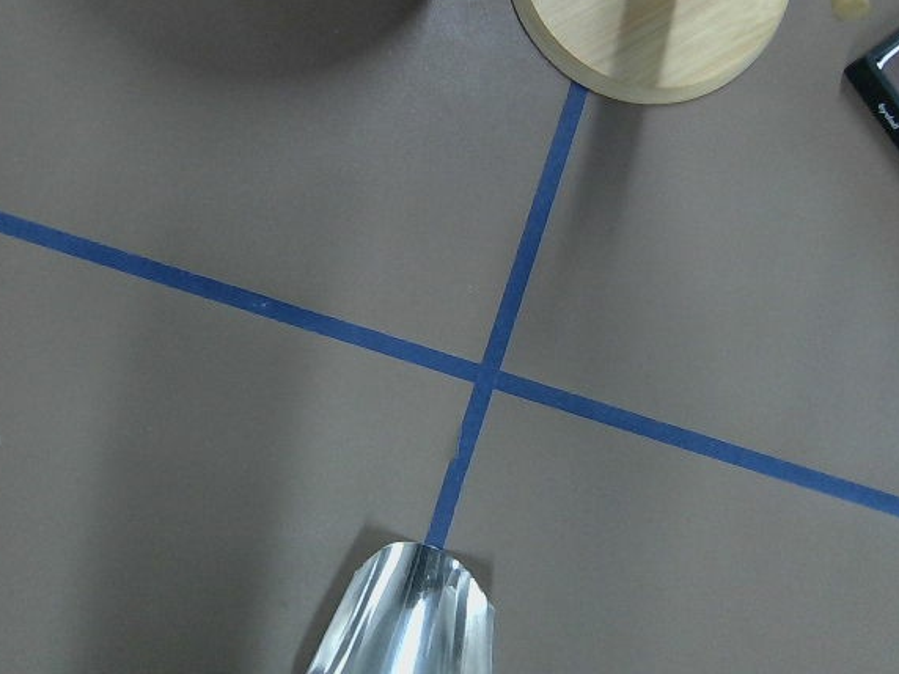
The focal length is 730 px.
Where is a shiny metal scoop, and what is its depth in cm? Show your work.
Location: (415, 615)
Opposite edges: (338, 608), (492, 608)
Size in pixels = 492 - 338 = 154 px
Real size ≈ 7.6 cm
Depth = focal length · real size / size in pixels = 730 · 7.6 / 154 = 36.0 cm
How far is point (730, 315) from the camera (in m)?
0.378
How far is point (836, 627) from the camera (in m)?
0.376
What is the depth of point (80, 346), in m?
0.357
